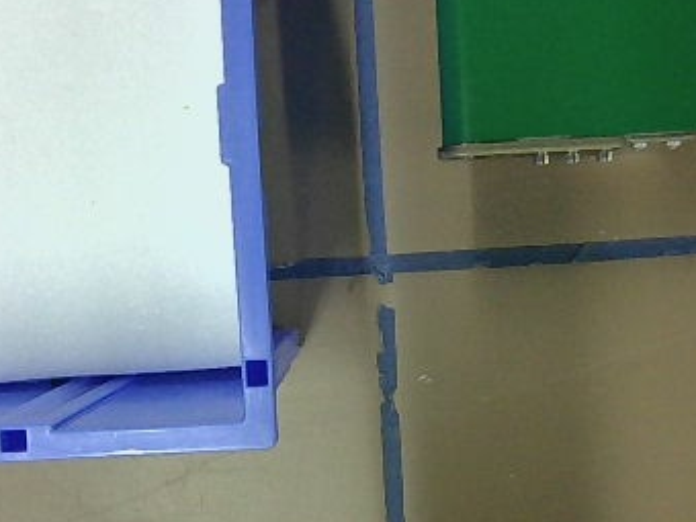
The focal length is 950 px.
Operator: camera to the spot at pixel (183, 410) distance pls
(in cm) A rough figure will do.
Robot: Roughly 39 cm from the viewpoint.
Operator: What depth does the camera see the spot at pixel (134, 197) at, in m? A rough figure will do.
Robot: 0.46 m or so.
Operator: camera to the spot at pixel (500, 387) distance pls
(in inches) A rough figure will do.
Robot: 19 in from the camera.
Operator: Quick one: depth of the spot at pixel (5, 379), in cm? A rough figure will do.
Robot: It's 46 cm away.
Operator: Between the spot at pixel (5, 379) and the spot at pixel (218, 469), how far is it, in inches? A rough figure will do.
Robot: Estimated: 5 in.
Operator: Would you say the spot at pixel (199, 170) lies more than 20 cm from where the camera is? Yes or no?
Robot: Yes
